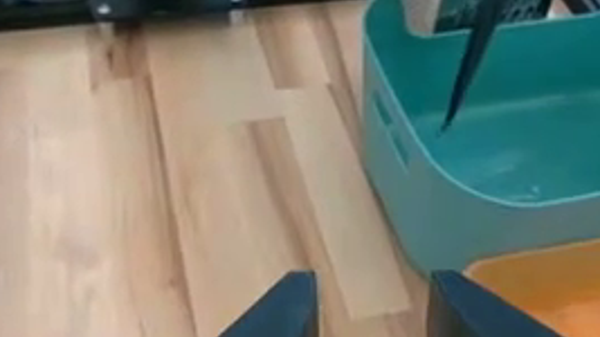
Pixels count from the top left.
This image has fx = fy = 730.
**Tell me how far it is between point [587, 90] and point [506, 129].
1: 13.4 cm
2: 8.5 cm**
2

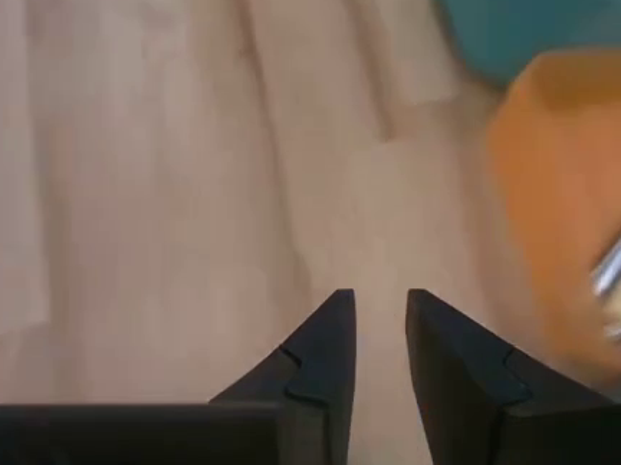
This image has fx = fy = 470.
**Tell me how far it is between point [436, 175] and point [79, 79].
1: 6.2 cm
2: 12.0 cm
3: 3.2 cm
4: 23.3 cm**
4

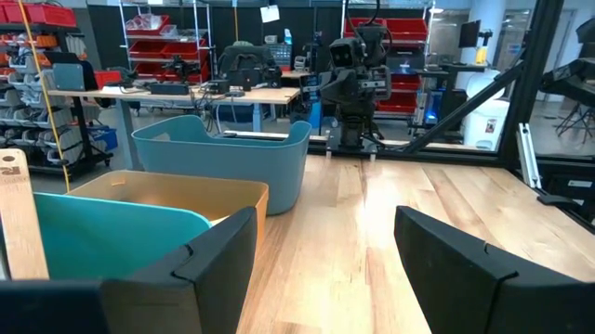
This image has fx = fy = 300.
**Tell me how far it is between point [329, 253] and point [269, 193].
1: 19.0 cm
2: 8.3 cm
3: 12.6 cm**
3

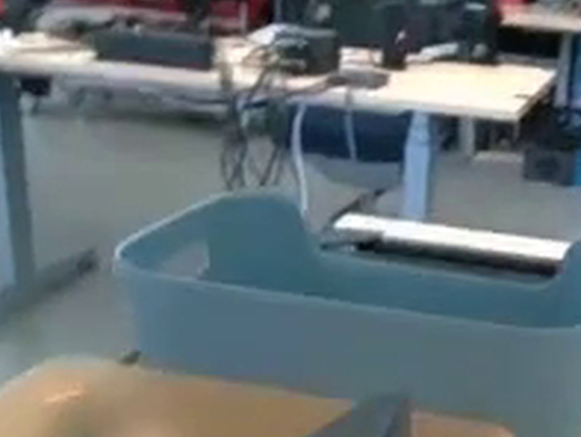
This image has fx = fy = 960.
**Tell me how far it is between point [157, 405] and point [476, 343].
1: 4.6 cm
2: 17.9 cm
3: 9.1 cm**
2

